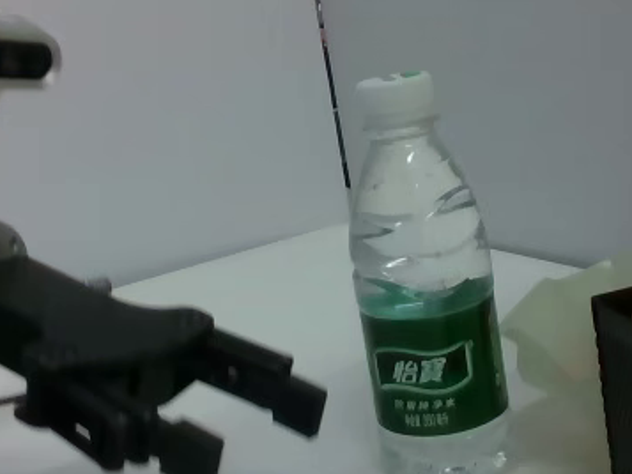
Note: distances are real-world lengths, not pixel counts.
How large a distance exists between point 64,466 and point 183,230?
1.301ft

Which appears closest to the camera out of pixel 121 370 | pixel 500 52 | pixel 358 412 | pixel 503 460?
pixel 121 370

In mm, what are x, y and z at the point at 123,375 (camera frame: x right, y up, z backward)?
(-71, -51, -396)

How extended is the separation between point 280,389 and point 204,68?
55.1 cm

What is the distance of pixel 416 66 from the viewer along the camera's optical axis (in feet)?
2.843

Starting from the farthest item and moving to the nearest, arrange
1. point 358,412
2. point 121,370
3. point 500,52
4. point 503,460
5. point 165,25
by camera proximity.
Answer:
point 165,25 → point 500,52 → point 358,412 → point 503,460 → point 121,370

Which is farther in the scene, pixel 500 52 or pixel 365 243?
pixel 500 52

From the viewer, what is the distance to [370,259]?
1.475 feet

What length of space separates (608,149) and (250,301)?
0.940 ft

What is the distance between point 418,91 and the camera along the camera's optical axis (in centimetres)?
43.1

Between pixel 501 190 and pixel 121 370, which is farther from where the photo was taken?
pixel 501 190

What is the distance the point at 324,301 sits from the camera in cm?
78.2

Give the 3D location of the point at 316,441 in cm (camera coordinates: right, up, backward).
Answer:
(0.0, -10.5, -54.6)

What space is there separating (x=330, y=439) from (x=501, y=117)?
0.336m

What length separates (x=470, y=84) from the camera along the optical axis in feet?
2.666

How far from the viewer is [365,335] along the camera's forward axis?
46.9cm

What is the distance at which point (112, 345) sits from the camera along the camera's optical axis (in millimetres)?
399

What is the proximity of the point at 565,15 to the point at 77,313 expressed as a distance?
0.423m

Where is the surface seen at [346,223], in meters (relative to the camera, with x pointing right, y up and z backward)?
(0.028, 0.013, -1.012)

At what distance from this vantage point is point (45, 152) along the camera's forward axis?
884mm

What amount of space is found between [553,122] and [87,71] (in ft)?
1.257

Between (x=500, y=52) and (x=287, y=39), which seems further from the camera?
(x=287, y=39)

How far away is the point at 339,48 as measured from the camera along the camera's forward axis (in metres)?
0.962
